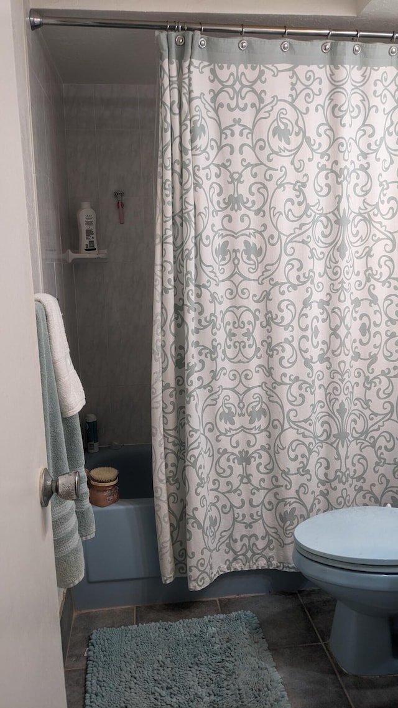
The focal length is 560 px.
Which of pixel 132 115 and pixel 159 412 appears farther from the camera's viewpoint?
pixel 132 115

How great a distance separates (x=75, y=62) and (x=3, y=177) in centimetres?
191

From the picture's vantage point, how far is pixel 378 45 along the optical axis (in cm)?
197

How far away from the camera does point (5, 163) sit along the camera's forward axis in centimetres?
75

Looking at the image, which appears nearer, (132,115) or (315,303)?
(315,303)

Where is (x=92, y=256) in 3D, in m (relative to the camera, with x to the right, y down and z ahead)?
(-0.49, -0.46, 2.59)

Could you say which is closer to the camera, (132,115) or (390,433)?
(390,433)

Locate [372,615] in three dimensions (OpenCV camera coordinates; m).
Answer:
(0.55, 0.83, 1.77)

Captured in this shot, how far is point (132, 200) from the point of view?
2.76 meters

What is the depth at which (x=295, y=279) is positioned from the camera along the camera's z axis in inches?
80.0

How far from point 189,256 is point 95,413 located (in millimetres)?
1246

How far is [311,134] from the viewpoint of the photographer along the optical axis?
1971 mm

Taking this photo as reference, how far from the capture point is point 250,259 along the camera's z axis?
2.00 m

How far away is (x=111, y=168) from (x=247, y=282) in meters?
1.13

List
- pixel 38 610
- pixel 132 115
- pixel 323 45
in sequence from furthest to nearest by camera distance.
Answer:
pixel 132 115
pixel 323 45
pixel 38 610

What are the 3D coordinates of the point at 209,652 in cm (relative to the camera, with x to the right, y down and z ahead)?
(4, 102, 191)

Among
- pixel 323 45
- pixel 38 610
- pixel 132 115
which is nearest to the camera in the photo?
pixel 38 610

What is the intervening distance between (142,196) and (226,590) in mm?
1852

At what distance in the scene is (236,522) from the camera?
2.14 meters

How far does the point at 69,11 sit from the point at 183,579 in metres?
2.09

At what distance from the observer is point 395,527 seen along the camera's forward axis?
70.1 inches

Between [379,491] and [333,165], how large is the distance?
1271 millimetres

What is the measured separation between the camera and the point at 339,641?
1.86 metres
